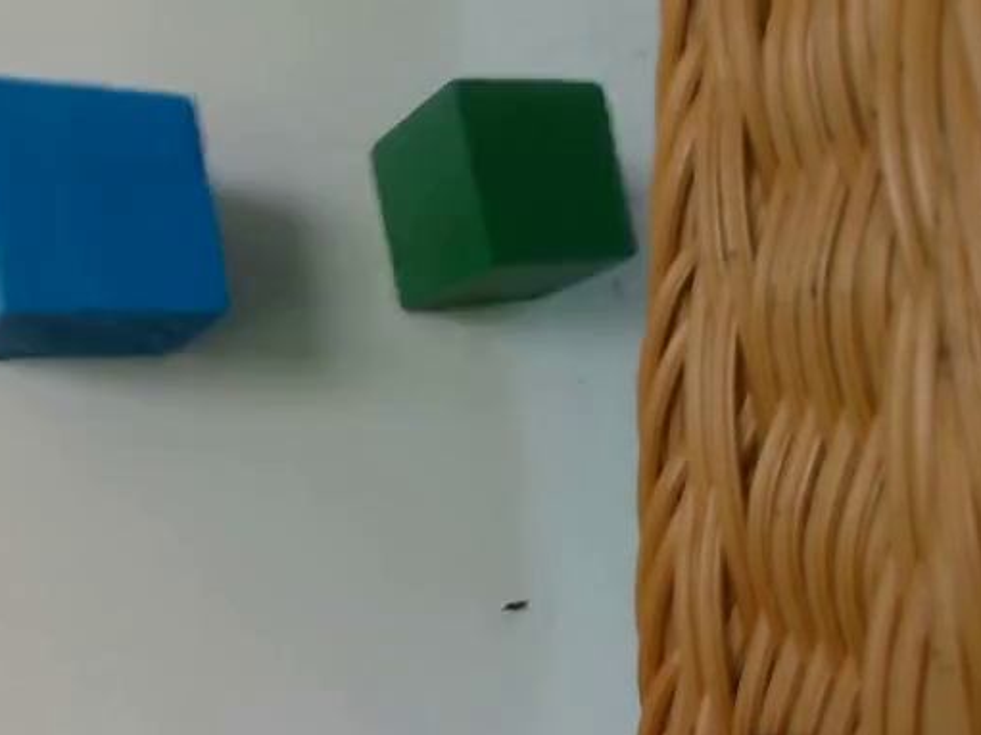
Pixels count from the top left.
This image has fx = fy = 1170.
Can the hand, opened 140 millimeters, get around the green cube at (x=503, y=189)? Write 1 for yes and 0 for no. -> 1
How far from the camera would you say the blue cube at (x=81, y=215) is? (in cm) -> Maybe 26.3 centimeters.
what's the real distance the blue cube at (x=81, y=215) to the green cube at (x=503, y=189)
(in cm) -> Around 11.3 centimeters, point to point.
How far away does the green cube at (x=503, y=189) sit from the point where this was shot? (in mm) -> Maybe 316 millimeters.
